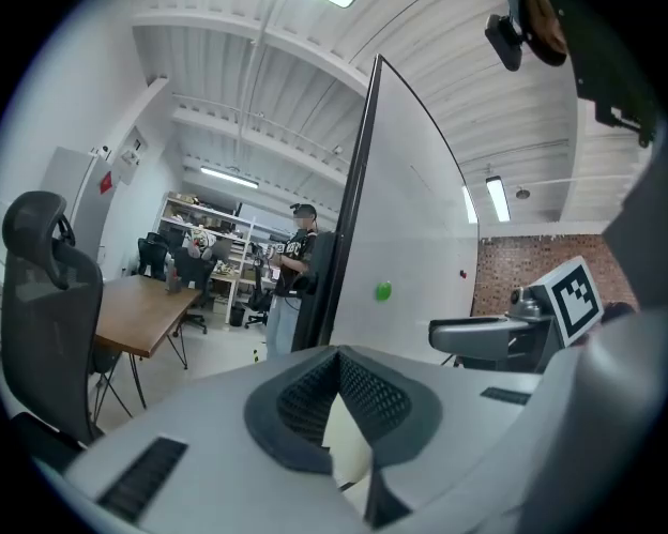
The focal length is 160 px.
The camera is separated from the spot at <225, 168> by 3.2 meters.
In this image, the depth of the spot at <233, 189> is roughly 3.7 meters.
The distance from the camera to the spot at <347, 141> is 2.0 meters.
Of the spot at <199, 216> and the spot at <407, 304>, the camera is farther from the spot at <199, 216>.
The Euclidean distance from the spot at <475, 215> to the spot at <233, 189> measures 5.0 meters.
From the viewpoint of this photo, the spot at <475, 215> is 0.9 meters away.
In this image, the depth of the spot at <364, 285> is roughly 0.2 meters.
